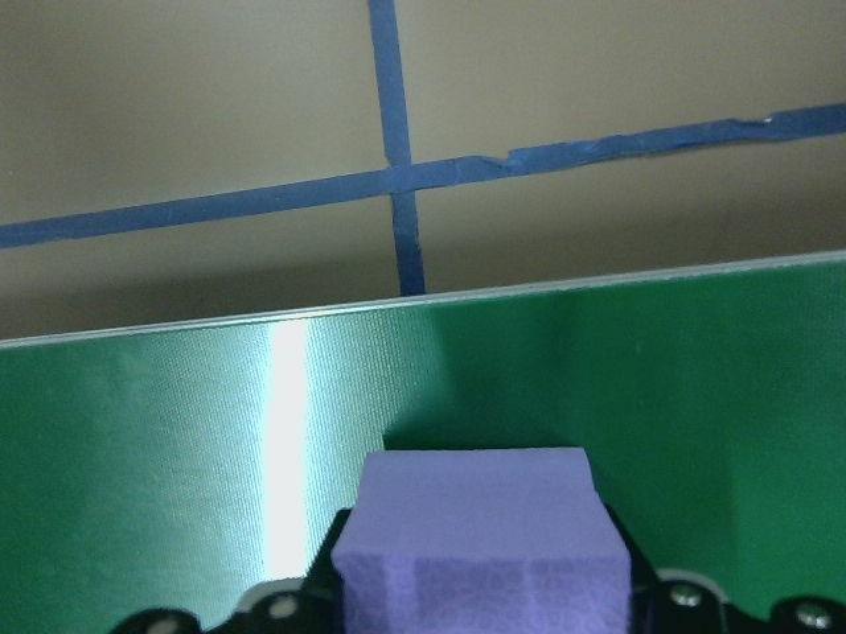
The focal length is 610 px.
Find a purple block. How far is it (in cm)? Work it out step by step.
Location: (483, 522)
Opposite edges: (339, 540), (623, 540)
Apparent size = 623 - 339 = 284 px
Real size: about 6.1 cm
Depth = focal length * real size / apparent size = 610 * 6.1 / 284 = 13.1 cm
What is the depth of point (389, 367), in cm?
17.5
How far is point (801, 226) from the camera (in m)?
0.21
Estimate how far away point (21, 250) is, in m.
0.27
